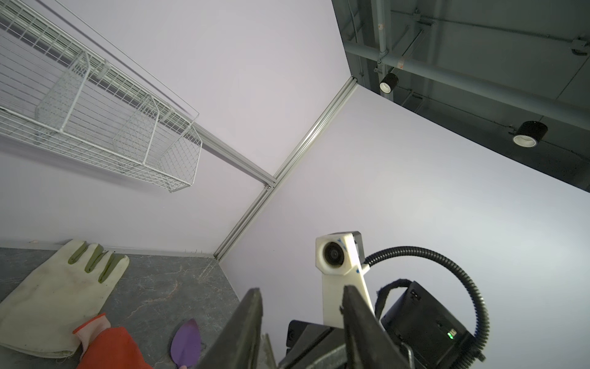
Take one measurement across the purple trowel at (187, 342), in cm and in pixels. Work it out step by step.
True size ≈ 6.7 cm
Edge pixels: (171, 344), (201, 342)
Apparent size = √((201 - 171)² + (344 - 342)²) = 30 px
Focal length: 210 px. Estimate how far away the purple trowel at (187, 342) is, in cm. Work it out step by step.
Depth = focal length × true size / apparent size = 210 × 6.7 / 30 = 46.9 cm
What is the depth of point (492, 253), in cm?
58.6
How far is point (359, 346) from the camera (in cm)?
7.1
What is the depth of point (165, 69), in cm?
44.2
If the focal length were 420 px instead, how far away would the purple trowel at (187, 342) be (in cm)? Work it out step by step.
Depth = focal length × true size / apparent size = 420 × 6.7 / 30 = 93.8 cm
